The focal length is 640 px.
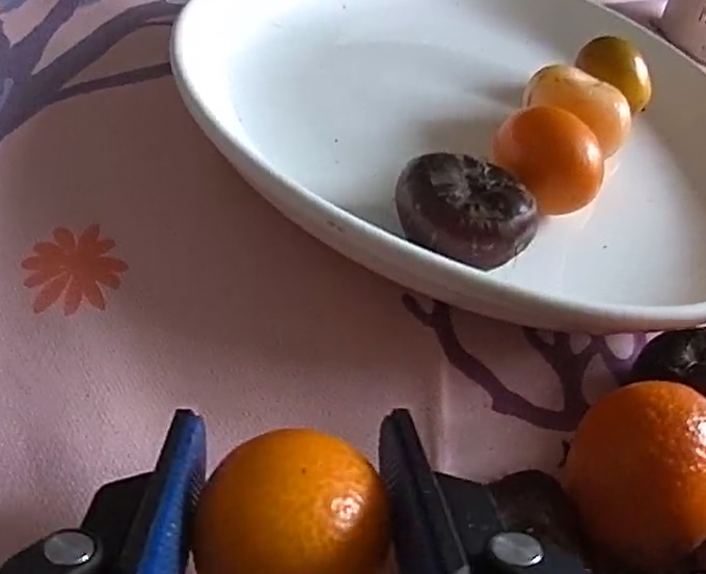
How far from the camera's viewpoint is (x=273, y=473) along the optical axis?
0.321 ft

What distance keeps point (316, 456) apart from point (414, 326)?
0.085m

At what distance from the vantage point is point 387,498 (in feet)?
0.349

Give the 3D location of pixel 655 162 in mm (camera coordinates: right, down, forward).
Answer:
(136, -54, 260)

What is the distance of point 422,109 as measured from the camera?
0.825ft

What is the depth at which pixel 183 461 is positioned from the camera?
4.01 inches

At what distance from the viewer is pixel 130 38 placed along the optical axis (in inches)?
10.31

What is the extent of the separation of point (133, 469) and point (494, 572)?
0.094m

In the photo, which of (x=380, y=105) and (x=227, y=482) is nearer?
(x=227, y=482)

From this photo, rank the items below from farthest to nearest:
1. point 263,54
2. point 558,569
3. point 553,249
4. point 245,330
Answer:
point 263,54, point 553,249, point 245,330, point 558,569

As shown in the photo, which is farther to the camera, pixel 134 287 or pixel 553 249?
pixel 553 249

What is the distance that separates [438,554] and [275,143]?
16.3 cm

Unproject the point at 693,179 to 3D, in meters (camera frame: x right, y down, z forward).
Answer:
(0.152, -0.046, 0.252)

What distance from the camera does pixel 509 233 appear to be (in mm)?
173

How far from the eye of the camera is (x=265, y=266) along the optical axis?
0.187 m

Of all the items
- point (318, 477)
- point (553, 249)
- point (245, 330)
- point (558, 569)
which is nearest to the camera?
point (558, 569)

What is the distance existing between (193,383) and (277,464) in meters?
0.065

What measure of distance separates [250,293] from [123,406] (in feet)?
0.163

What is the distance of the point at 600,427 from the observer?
135 mm

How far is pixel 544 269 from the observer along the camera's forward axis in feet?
0.642

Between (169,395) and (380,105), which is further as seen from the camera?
(380,105)

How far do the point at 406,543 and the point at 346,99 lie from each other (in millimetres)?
189

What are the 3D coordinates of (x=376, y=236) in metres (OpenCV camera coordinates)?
(0.005, -0.012, 0.149)
